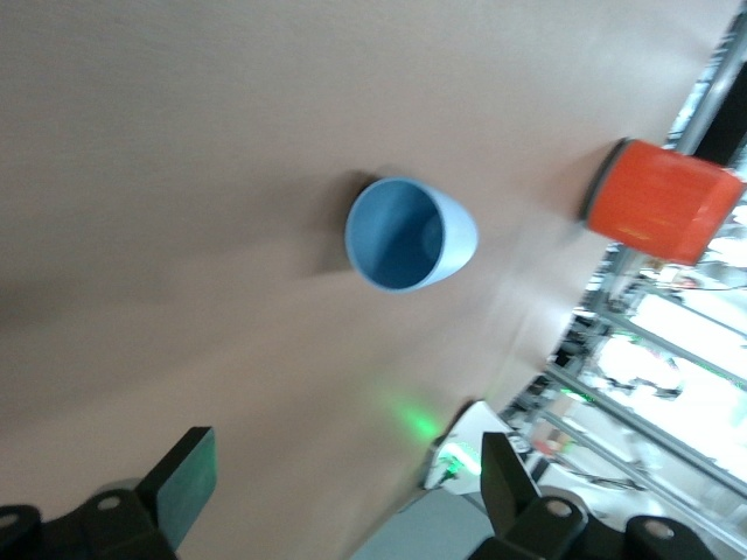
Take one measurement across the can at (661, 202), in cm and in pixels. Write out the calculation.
Real size ~ 16.8 cm
Opposite edges: (641, 251), (682, 154)
Size in the image = sqrt((682 - 641)**2 + (251 - 154)**2) = 105 px
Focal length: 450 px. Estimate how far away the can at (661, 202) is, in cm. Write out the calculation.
Distance from the camera = focal length * real size / size in the image = 450 * 16.8 / 105 = 72.0 cm
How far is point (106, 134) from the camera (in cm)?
18.2
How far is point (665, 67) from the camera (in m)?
0.777
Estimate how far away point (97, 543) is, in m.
0.093
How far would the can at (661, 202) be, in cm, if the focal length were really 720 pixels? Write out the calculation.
Distance from the camera = focal length * real size / size in the image = 720 * 16.8 / 105 = 115.2 cm
